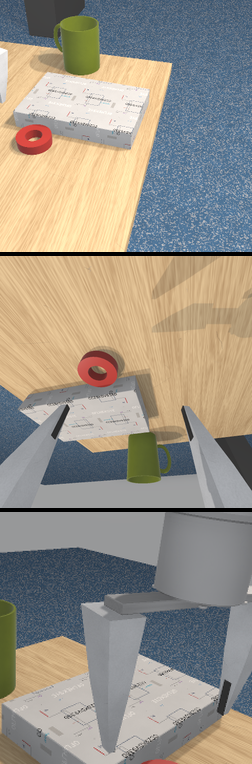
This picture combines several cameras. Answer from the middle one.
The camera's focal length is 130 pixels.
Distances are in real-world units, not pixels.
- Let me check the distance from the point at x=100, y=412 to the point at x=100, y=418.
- About 2.6 cm.
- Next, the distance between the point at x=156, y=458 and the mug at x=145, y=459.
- About 3.6 cm.
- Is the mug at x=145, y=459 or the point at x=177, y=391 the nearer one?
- The point at x=177, y=391.
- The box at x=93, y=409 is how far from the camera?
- About 26.7 cm.
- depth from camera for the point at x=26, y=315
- About 19.2 cm.
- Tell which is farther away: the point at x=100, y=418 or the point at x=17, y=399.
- The point at x=17, y=399.
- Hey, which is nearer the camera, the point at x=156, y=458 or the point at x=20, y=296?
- The point at x=20, y=296.
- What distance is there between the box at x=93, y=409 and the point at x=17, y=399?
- About 175.8 cm.
